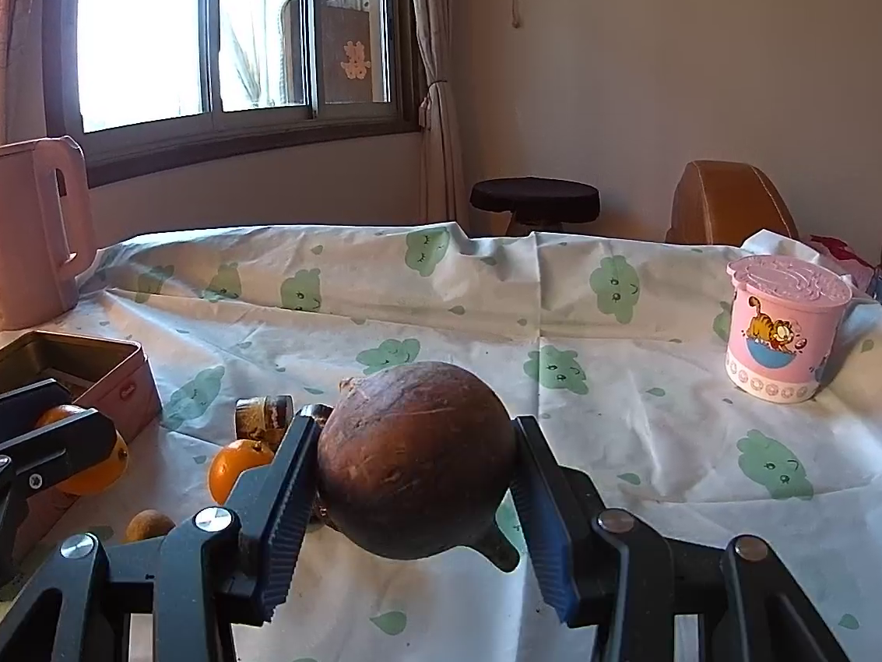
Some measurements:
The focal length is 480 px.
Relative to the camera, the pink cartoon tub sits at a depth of 23.8 centimetres.
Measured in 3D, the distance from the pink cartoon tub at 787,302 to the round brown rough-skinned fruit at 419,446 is 28.5 centimetres.
